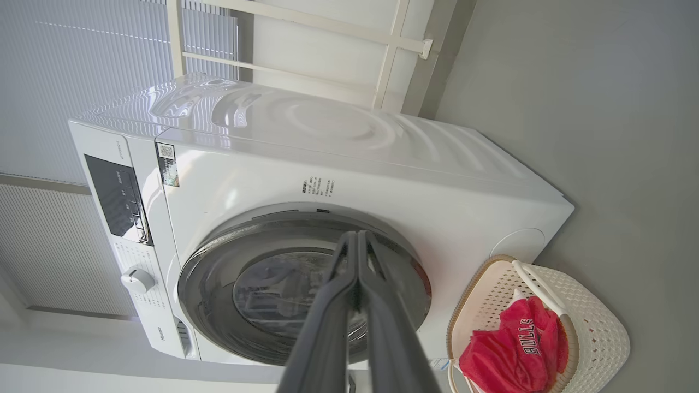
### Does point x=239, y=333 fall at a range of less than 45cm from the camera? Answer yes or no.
No.

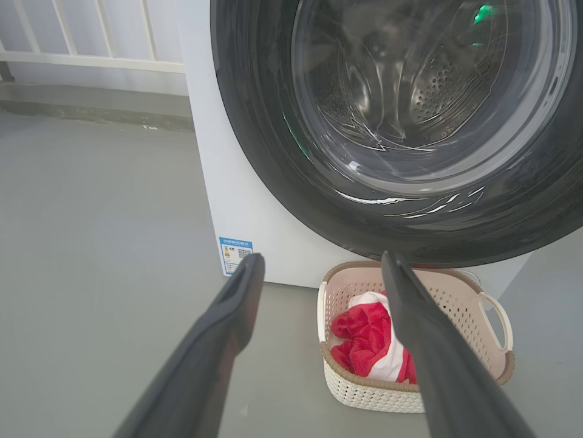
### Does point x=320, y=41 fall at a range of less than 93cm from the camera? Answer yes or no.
Yes.

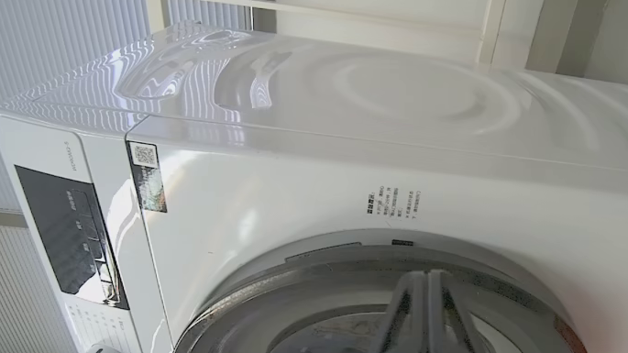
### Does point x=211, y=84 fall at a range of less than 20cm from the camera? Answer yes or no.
No.

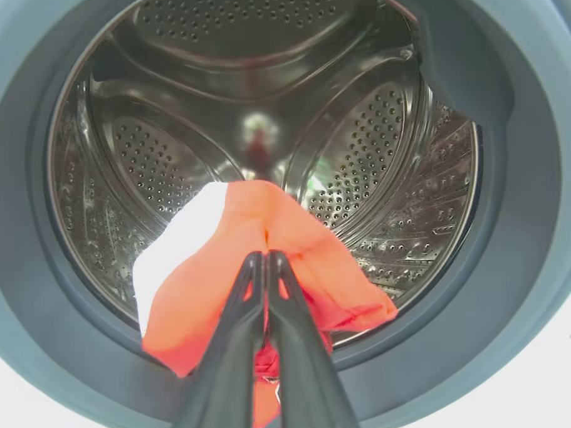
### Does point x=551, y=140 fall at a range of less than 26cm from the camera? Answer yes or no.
Yes.

